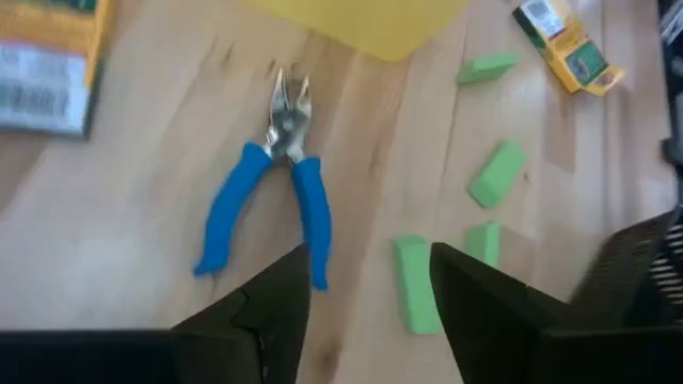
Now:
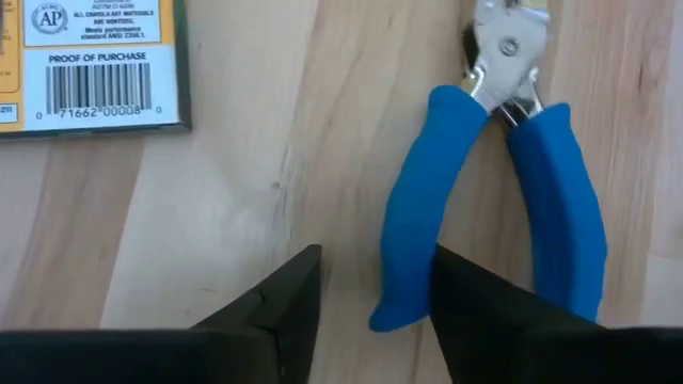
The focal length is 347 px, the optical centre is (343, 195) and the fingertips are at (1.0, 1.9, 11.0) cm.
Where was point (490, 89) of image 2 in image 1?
[275, 146]
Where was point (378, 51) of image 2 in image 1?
[221, 118]
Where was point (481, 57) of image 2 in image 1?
[271, 129]
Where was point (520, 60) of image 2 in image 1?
[296, 138]
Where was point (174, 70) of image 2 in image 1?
[86, 103]
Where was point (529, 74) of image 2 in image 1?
[299, 142]
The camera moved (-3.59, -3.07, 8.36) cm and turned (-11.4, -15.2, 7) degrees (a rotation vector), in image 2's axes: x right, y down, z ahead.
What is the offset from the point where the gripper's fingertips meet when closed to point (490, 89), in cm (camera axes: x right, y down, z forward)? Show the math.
Match in image 1: (275, 146)
Lens distortion: small
Corrected for the turn = (275, 146) rotated by (11.4, 15.2, -7) degrees = (357, 77)
Parallax in x = 357 - 490 = -133 px
Pixels from centre = 357 - 343 = 14 px
Depth = (focal length * move right - pixels from centre * move ahead) / parallax = (347 * (-3.59) - 14 * 8.36) / (-133) = (-1245.73 - 117.04) / (-133) = -1362.77 / (-133) = 10.2 cm
Right of the camera = (x - centre x) * depth / focal length = (490 - 343) * 10.2 / 347 = 4.3 cm
Down from the camera = (y - centre y) * depth / focal length = (89 - 195) * 10.2 / 347 = -3.1 cm
From the fingertips = (right, down, depth) - fingertips = (4.3, -3.1, 10.2) - (1.0, 1.9, 11.0) = (3.3, -5.0, -0.8) cm
Between the fingers? no
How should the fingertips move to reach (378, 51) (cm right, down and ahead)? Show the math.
Match in image 1: (221, 118)
Lens distortion: small
Corrected for the turn = (221, 118) rotated by (11.4, 15.2, -7) degrees = (301, 59)
Parallax in x = 301 - 378 = -77 px
Pixels from centre = 301 - 343 = -42 px
Depth = (focal length * move right - pixels from centre * move ahead) / parallax = (347 * (-3.59) - (-42) * 8.36) / (-77) = (-1245.73 - (-351.12)) / (-77) = -894.61 / (-77) = 11.6 cm
Right of the camera = (x - centre x) * depth / focal length = (378 - 343) * 11.6 / 347 = 1.2 cm
Down from the camera = (y - centre y) * depth / focal length = (51 - 195) * 11.6 / 347 = -4.8 cm
From the fingertips = (right, down, depth) - fingertips = (1.2, -4.8, 11.6) - (1.0, 1.9, 11.0) = (0.2, -6.7, 0.6) cm
Between the fingers? no
